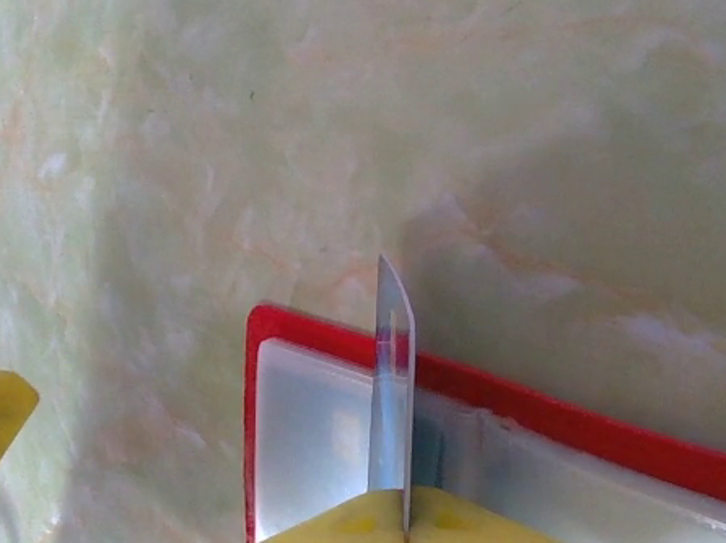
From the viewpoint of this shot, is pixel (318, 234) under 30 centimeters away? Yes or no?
Yes
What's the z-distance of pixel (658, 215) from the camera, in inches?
3.6 inches
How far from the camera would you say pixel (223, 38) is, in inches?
6.4 inches
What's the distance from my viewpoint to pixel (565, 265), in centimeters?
10.4 centimeters
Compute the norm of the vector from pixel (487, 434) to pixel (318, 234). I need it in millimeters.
60 millimeters
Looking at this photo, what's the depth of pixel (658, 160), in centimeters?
9.1 centimeters
